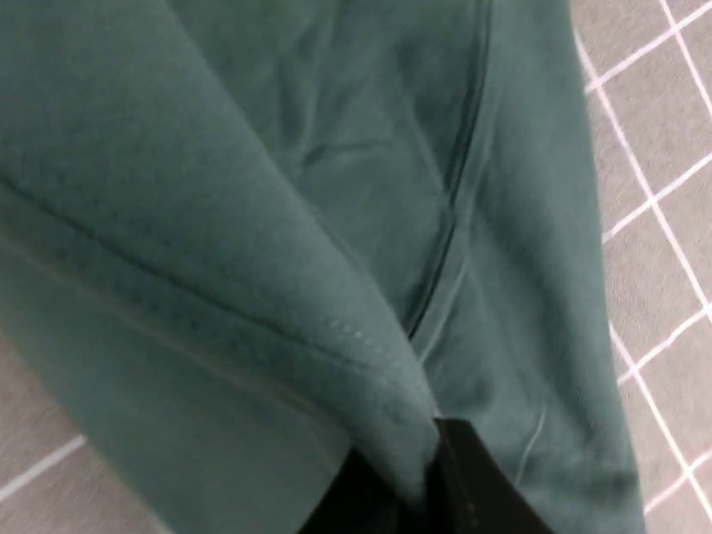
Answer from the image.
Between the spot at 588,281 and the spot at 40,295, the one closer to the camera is the spot at 40,295.
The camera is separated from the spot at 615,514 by 288 mm.
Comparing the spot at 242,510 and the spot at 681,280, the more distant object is the spot at 681,280.
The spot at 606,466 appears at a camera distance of 283 mm.
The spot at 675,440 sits 305 mm from the camera.
